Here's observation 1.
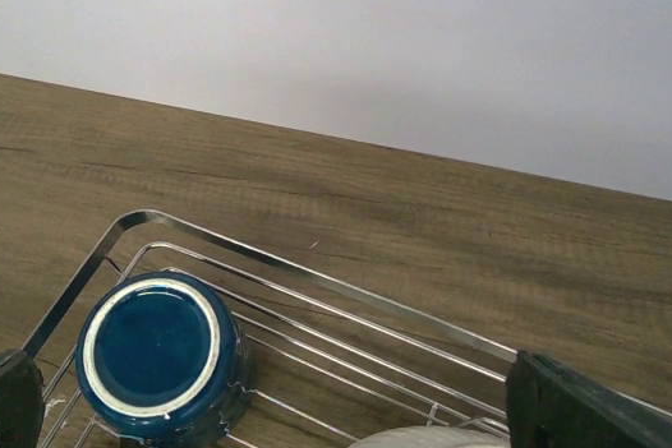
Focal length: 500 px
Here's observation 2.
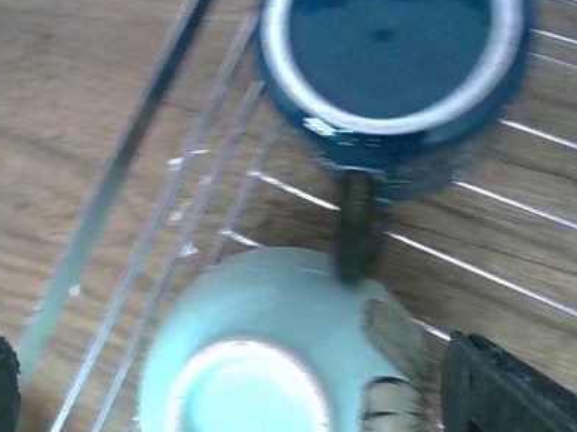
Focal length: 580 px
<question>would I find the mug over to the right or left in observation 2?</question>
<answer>Right</answer>
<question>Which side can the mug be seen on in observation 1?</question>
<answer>Left</answer>
